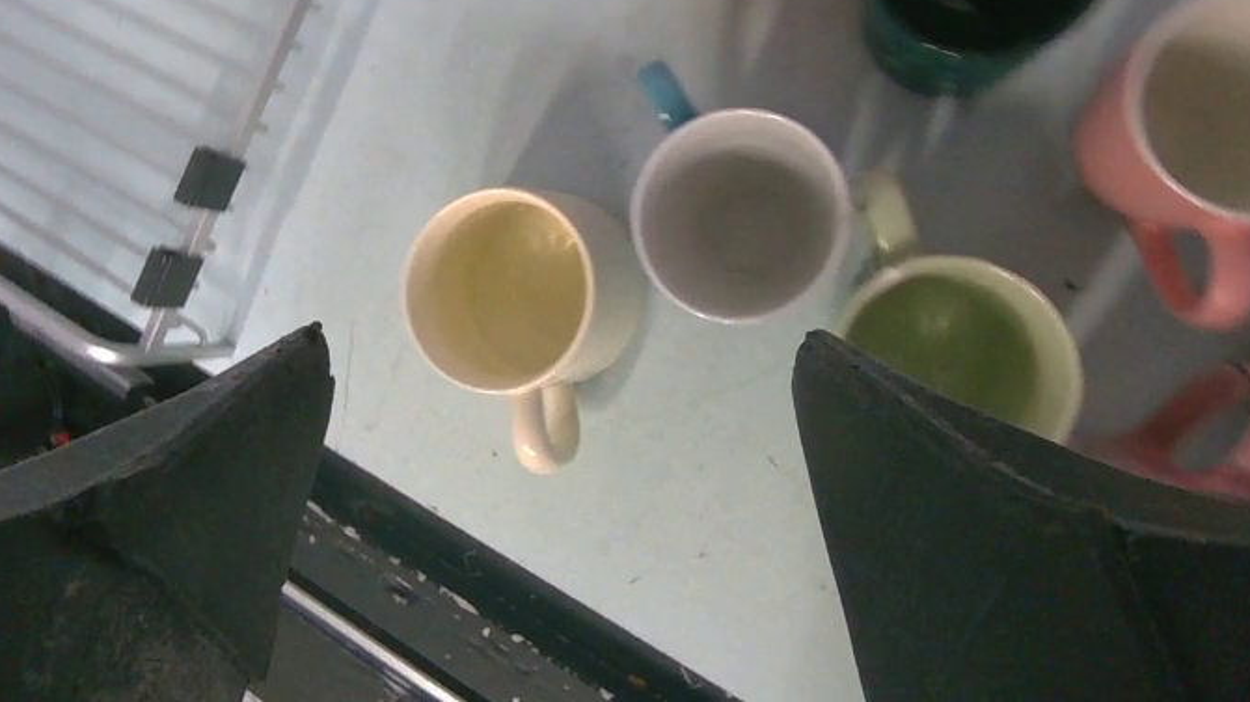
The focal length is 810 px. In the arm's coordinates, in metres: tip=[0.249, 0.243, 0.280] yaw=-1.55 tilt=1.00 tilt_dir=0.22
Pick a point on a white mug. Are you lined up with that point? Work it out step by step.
White mug: at (740, 213)
Going straight down, the gripper lands at: (723, 326)
Error right in the picture ≈ 0.010 m
Error up in the picture ≈ 0.056 m
Picture right, in the arm's axes = (cos(yaw), sin(yaw)) = (cos(-1.55), sin(-1.55)) = (0.021, -1.000)
Picture up, in the arm's axes = (-sin(yaw), cos(yaw)) = (1.000, 0.021)
Move = error right × picture right + error up × picture up = 0.010 × (0.021, -1.000) + 0.056 × (1.000, 0.021) = (0.056, -0.009) m
Target = tip + move = (0.249, 0.243) + (0.056, -0.009) = (0.305, 0.234) m
Length of the move = √(0.056² + (-0.009)²) = 0.057 m
Lined up (within 0.02 m)? 0.057 ≥ 0.02, so no
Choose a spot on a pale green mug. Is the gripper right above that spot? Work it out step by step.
Pale green mug: at (949, 319)
Going straight down, the gripper lands at: (723, 326)
Error right in the picture ≈ 0.105 m
Error up in the picture ≈ 0.003 m
Picture right, in the arm's axes = (cos(yaw), sin(yaw)) = (cos(-1.55), sin(-1.55)) = (0.021, -1.000)
Picture up, in the arm's axes = (-sin(yaw), cos(yaw)) = (1.000, 0.021)
Move = error right × picture right + error up × picture up = 0.105 × (0.021, -1.000) + 0.003 × (1.000, 0.021) = (0.005, -0.105) m
Target = tip + move = (0.249, 0.243) + (0.005, -0.105) = (0.254, 0.138) m
Length of the move = √(0.005² + (-0.105)²) = 0.105 m
Lined up (within 0.02 m)? 0.105 ≥ 0.02, so no
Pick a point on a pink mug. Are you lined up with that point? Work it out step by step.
Pink mug: at (1211, 138)
Going straight down, the gripper lands at: (723, 326)
Error right in the picture ≈ 0.204 m
Error up in the picture ≈ 0.078 m
Picture right, in the arm's axes = (cos(yaw), sin(yaw)) = (cos(-1.55), sin(-1.55)) = (0.021, -1.000)
Picture up, in the arm's axes = (-sin(yaw), cos(yaw)) = (1.000, 0.021)
Move = error right × picture right + error up × picture up = 0.204 × (0.021, -1.000) + 0.078 × (1.000, 0.021) = (0.082, -0.202) m
Target = tip + move = (0.249, 0.243) + (0.082, -0.202) = (0.331, 0.041) m
Length of the move = √(0.082² + (-0.202)²) = 0.218 m
Lined up (within 0.02 m)? 0.218 ≥ 0.02, so no
